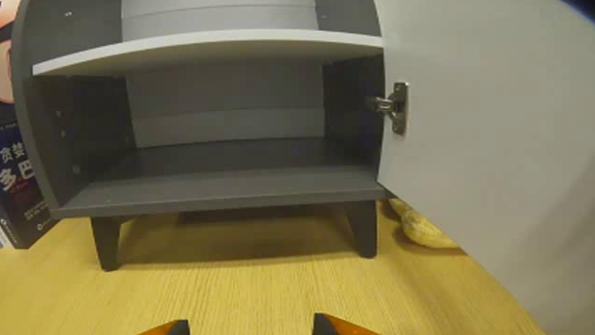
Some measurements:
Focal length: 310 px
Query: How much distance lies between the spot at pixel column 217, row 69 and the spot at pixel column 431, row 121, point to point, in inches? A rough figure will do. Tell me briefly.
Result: About 14 inches apart.
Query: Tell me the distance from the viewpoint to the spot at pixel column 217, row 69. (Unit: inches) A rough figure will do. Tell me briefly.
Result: Roughly 18 inches.
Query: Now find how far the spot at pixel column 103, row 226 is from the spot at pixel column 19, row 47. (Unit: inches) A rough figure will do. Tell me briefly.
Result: Best guess: 9 inches.
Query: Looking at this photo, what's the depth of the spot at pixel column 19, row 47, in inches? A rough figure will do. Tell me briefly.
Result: Around 7 inches.
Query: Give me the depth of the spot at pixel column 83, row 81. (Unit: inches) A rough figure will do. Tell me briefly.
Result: Roughly 12 inches.
